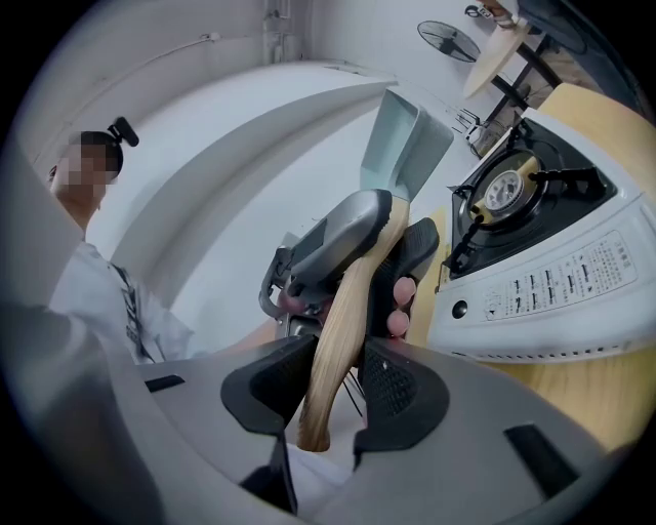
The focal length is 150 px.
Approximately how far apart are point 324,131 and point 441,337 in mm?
919

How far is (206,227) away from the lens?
39.8cm

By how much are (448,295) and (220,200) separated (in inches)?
24.95

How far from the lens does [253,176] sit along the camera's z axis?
0.49 meters

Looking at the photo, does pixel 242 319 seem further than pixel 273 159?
No

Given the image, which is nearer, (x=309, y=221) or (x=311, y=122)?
(x=309, y=221)

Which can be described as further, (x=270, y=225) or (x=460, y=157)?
(x=460, y=157)

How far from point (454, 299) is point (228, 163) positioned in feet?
2.24

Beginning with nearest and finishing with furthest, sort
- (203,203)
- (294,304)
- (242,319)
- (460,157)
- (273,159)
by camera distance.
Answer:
(294,304) → (242,319) → (203,203) → (273,159) → (460,157)

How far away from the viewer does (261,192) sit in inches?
18.53

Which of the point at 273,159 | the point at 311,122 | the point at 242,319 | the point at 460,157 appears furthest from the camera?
the point at 460,157

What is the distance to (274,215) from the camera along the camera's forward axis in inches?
17.60

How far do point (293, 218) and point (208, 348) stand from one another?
1.387ft

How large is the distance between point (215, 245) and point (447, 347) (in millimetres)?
544

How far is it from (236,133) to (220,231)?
1.073 feet

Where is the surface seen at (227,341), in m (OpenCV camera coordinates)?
(-0.255, 0.199, 0.307)

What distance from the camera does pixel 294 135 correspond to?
0.61m

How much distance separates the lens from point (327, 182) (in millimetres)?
530

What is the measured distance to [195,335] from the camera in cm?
29.4

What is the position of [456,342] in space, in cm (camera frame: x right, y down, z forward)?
(12.9, 8.6, 12.4)

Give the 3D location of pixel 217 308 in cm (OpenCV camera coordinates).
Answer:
(-29.0, 12.2, 33.2)

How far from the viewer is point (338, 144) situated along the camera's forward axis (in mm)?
634

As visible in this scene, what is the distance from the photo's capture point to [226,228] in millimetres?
408
